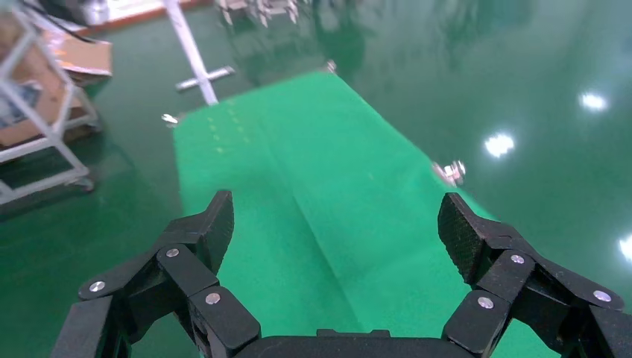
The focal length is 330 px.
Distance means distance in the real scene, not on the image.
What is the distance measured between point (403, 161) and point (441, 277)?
13.06 inches

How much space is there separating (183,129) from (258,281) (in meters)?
0.745

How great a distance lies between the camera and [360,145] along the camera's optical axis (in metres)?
0.915

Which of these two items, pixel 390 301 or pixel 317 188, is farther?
pixel 317 188

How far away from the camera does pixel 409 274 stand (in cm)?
62.1

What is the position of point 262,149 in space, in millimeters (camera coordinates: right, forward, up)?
(-170, 999, 102)

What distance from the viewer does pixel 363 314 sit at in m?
0.586

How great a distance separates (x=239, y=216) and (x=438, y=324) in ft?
1.698

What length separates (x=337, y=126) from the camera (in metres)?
0.996

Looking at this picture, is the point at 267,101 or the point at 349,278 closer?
the point at 349,278

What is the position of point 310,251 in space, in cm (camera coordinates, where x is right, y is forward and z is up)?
(-1.7, 70.6, -15.0)

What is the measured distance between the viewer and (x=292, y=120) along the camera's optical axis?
3.513ft

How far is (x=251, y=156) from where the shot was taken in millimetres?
989

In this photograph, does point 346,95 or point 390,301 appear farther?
point 346,95

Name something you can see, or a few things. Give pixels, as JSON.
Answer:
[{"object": "metal shelf", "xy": [45, 97]}]

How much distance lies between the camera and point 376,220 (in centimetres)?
73.0

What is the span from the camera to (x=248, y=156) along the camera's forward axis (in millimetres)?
991

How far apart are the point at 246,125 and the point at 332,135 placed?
1.056 ft
